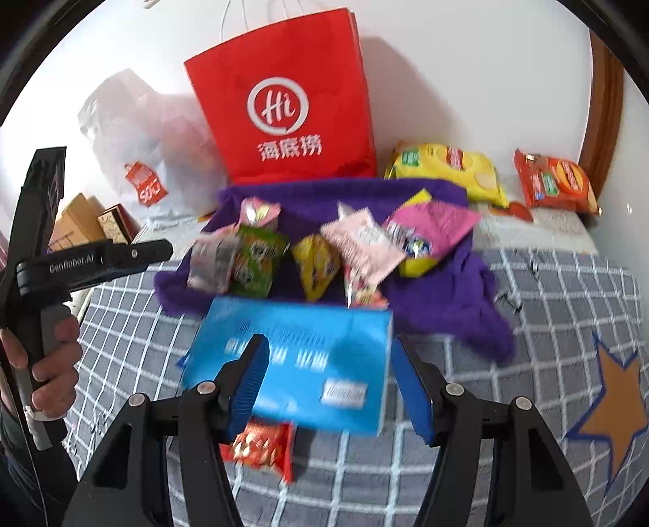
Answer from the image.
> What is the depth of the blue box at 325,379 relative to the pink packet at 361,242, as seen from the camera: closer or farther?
closer
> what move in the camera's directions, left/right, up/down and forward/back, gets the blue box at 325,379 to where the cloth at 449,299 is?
right 112 millimeters, up 44 millimeters, forward 62 millimeters
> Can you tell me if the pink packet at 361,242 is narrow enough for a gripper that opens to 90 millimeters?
yep
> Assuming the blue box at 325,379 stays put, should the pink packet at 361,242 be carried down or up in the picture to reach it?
down
